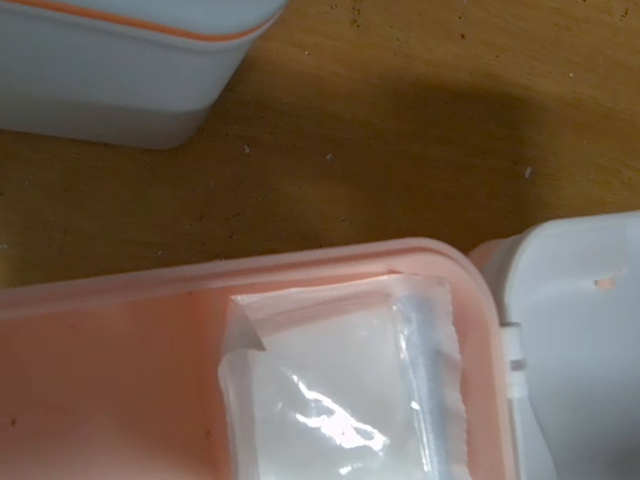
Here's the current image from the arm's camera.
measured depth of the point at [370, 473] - 14.1 cm
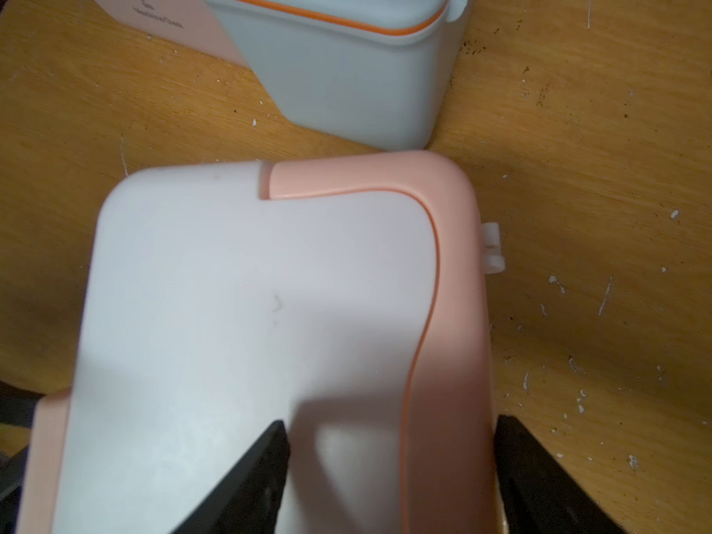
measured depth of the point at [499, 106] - 26.0 cm
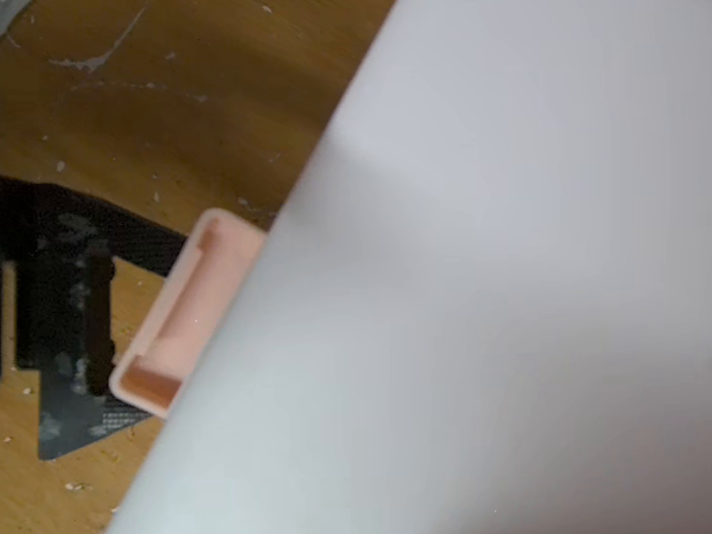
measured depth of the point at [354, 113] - 12.5 cm
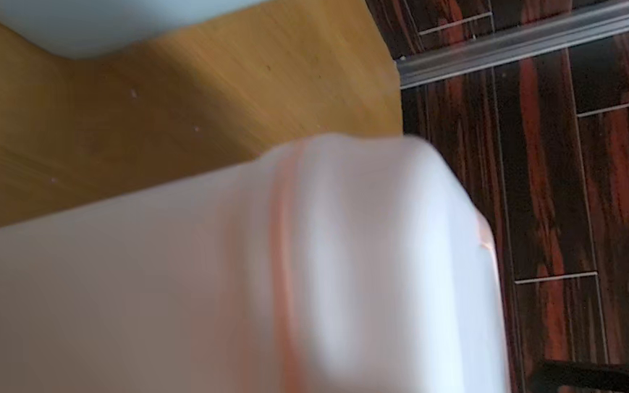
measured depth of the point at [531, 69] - 79.0 cm
